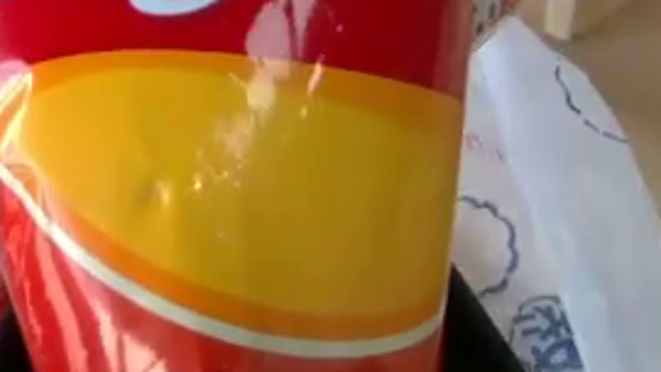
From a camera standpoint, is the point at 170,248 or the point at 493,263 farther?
the point at 493,263

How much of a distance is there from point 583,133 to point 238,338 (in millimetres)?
204

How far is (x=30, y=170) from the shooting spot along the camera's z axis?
0.062m

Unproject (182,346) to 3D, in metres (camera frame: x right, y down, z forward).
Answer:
(-0.012, 0.013, 0.063)

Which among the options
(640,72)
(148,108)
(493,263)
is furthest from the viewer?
(640,72)

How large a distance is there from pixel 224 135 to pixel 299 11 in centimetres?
1.1

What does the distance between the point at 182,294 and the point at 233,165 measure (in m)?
0.011

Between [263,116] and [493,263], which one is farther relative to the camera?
[493,263]

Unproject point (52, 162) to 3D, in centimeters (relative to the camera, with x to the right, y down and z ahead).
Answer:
(-2.2, -0.2, 6.2)

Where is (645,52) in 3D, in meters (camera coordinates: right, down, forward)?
(0.181, -0.079, 0.522)

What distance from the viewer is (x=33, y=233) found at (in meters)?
0.063

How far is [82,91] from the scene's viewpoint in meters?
0.062

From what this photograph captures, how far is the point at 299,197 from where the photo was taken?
64 mm

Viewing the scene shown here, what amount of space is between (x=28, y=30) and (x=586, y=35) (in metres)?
0.501

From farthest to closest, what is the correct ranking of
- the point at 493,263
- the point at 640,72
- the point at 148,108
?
the point at 640,72 > the point at 493,263 > the point at 148,108

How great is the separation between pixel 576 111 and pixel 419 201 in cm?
19.3

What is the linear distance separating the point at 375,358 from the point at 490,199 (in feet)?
1.031

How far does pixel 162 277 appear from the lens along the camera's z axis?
0.203ft

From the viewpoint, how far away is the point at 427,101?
0.069 metres

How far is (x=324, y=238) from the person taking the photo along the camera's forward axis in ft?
0.213

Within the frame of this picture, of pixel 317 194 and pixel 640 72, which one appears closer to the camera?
pixel 317 194

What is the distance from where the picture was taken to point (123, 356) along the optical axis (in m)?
0.063

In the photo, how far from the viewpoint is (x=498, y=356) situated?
3.69 inches
